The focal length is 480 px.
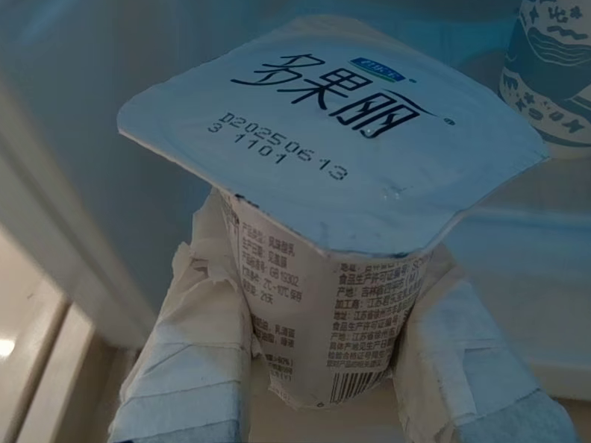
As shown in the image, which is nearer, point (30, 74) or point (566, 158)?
point (30, 74)

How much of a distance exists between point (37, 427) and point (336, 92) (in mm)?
175

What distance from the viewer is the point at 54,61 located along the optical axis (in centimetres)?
11.1

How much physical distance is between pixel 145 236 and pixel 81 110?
56 millimetres

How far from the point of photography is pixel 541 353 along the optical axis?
0.172 metres

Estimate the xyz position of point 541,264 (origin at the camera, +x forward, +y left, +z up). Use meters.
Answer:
(0.187, -0.093, -0.016)

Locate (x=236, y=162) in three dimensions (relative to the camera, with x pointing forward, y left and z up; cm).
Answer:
(8.3, 1.0, 1.0)

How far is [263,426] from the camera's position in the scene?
0.204 metres

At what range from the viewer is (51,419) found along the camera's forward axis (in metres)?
0.184

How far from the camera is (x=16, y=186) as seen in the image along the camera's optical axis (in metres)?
0.123

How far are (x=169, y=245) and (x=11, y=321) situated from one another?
0.360 ft

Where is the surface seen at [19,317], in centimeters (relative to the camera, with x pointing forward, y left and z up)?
(23.5, 13.9, -4.8)

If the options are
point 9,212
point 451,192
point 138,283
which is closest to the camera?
point 451,192

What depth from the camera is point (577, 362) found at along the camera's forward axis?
6.73 inches

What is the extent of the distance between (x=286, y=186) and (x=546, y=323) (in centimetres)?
13.9

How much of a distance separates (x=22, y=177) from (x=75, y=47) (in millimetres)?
35

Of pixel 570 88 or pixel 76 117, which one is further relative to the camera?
pixel 570 88

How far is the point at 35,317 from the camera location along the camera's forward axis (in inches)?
8.97

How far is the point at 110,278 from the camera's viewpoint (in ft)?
0.538

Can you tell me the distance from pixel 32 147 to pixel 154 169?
58 millimetres

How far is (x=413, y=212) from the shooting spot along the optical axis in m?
0.079

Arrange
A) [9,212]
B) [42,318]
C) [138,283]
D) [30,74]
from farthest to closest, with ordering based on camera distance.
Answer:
[42,318]
[138,283]
[9,212]
[30,74]

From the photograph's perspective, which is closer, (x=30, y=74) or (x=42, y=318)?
(x=30, y=74)
